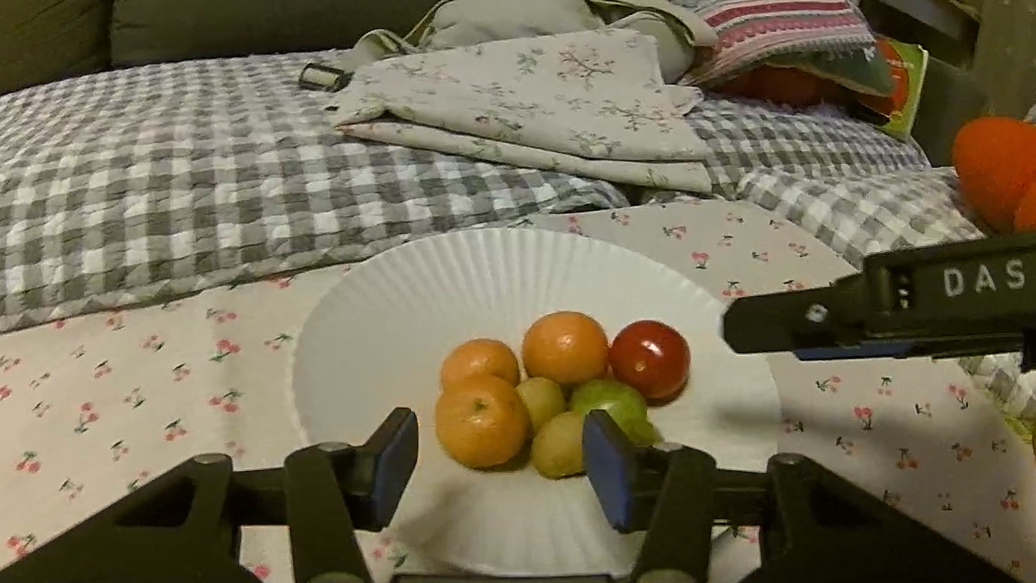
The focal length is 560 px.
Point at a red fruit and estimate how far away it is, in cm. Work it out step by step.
Location: (648, 355)
Edge pixels: (616, 335), (686, 381)
Span in pixels = √((686 - 616)² + (381 - 335)²) = 84 px
Actual span ≈ 3.9 cm
Depth = focal length × actual span / span in pixels = 560 × 3.9 / 84 = 26.0 cm
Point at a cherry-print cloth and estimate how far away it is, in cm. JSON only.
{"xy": [26, 430], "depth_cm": 20.9}
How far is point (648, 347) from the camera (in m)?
0.245
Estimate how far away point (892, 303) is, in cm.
11.1
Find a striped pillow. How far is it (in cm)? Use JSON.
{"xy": [766, 3], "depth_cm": 55.3}
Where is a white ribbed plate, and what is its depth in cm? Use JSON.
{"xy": [375, 341], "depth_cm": 26.0}
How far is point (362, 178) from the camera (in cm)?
37.1
